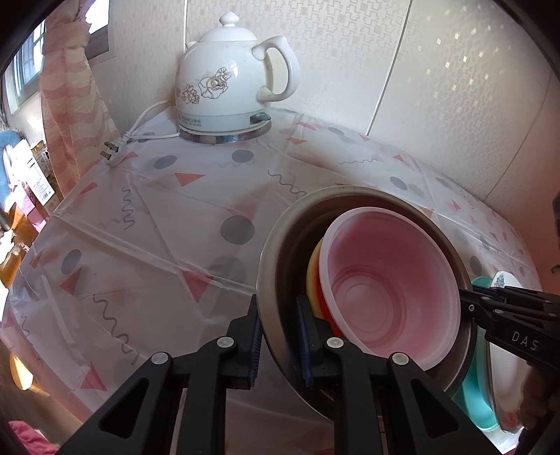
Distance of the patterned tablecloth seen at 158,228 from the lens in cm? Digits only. 17.8
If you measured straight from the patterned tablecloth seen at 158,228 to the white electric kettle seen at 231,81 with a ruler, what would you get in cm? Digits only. 19.4
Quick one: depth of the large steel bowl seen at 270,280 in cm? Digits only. 10.9
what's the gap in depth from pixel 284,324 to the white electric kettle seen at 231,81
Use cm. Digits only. 10.1
